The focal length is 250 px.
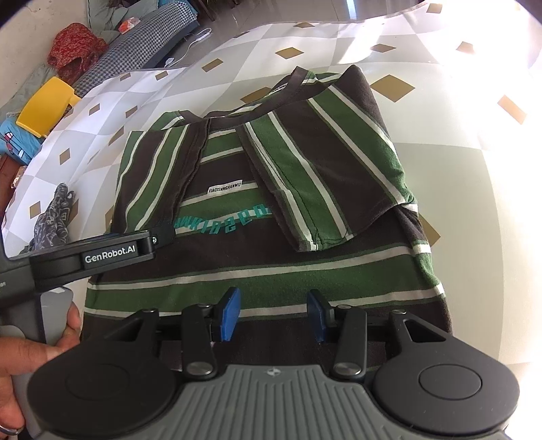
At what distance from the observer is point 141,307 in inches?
8.58

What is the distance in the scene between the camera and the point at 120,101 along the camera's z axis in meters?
0.62

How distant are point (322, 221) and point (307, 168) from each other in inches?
2.14

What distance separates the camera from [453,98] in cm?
20.4

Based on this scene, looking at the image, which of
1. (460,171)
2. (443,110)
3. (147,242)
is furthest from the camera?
(443,110)

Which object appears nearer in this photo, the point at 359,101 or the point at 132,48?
the point at 359,101

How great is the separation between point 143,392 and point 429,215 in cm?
20.4

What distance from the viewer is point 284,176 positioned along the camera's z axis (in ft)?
0.73

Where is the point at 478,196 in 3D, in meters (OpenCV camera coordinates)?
(0.173, -0.032, 0.158)

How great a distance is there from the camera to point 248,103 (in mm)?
291

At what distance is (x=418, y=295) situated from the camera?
0.14m

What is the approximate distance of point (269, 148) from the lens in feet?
0.79

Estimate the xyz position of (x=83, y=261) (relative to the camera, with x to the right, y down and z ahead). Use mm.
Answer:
(-104, 15, 110)

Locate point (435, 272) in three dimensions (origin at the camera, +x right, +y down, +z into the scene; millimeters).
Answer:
(117, 27, 153)

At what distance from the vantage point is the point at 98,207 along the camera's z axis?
1.083 ft

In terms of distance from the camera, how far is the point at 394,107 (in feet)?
0.73

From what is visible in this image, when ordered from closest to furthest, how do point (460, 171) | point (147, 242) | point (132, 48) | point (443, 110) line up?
point (147, 242)
point (460, 171)
point (443, 110)
point (132, 48)

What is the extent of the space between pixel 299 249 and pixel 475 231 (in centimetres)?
14.3

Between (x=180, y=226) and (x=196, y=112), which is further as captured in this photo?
(x=196, y=112)

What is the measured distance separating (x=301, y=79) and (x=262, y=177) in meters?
0.15

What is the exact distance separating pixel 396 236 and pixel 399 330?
10.7cm

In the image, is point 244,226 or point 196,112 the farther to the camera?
point 196,112

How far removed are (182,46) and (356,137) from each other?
1.88 metres
